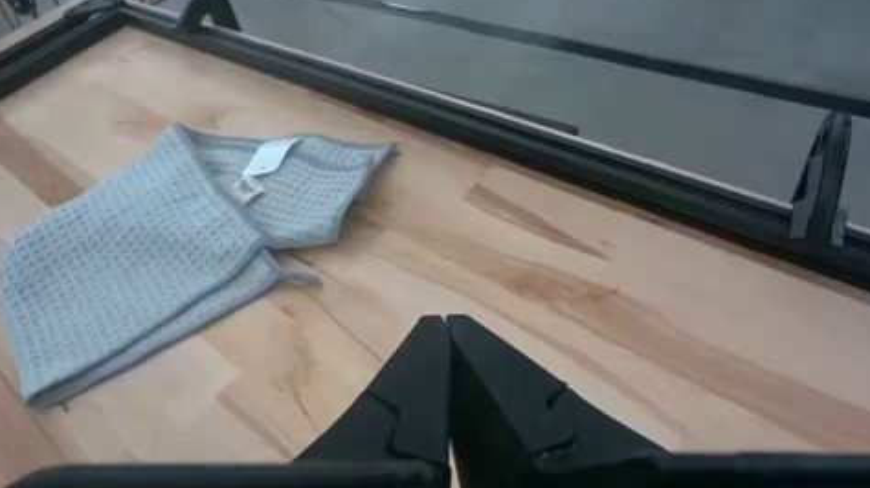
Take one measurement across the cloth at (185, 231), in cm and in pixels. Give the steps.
Physical size ≈ 27.9 cm
Endpoints: (6, 318), (365, 145)
Size in the image = sqrt((365 - 6)^2 + (318 - 145)^2) = 399 px
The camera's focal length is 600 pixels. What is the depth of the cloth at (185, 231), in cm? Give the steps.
Distance from the camera = focal length * physical size / size in the image = 600 * 27.9 / 399 = 42.0 cm
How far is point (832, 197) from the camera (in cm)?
30.0
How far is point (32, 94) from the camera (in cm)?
65.7
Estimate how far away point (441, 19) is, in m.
2.39
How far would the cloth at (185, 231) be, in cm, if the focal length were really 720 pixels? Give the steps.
Distance from the camera = focal length * physical size / size in the image = 720 * 27.9 / 399 = 50.3 cm
